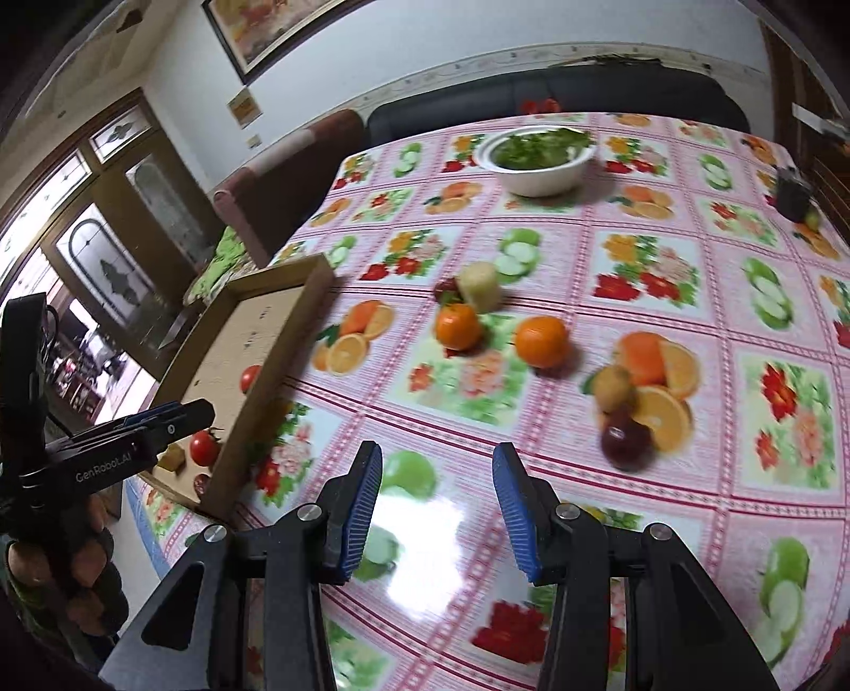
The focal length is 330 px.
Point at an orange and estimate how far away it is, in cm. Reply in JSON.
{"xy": [541, 339], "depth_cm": 18.9}
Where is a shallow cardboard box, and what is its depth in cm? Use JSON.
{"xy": [258, 320], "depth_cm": 37.5}
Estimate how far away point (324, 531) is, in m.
0.07
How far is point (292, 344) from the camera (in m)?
0.30
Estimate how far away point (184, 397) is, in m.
0.34
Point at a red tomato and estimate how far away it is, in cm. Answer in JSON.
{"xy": [249, 375], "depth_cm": 26.4}
